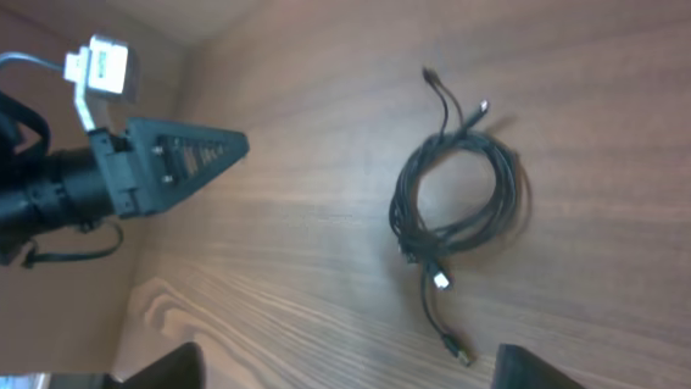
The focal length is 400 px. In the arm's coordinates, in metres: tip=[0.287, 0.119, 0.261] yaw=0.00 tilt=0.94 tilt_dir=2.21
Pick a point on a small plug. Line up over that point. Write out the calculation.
Small plug: pixel (452, 345)
Spot straight below the gripper: (586, 342)
Error right in the picture ≈ -0.108 m
Error up in the picture ≈ -0.004 m
Picture right, in the arm's axes = (cos(yaw), sin(yaw)) = (cos(0.00), sin(0.00)) = (1.000, 0.000)
Picture up, in the arm's axes = (-sin(yaw), cos(yaw)) = (0.000, 1.000)
Move = error right × picture right + error up × picture up = -0.108 × (1.000, 0.000) + (-0.004) × (0.000, 1.000) = (-0.108, -0.004) m
Goal = tip + move = (0.287, 0.119) + (-0.108, -0.004) = (0.179, 0.115) m
Distance to move = √((-0.108)² + (-0.004)²) = 0.108 m
Lined up before the move (within 0.02 m)? 0.108 ≥ 0.02, so no
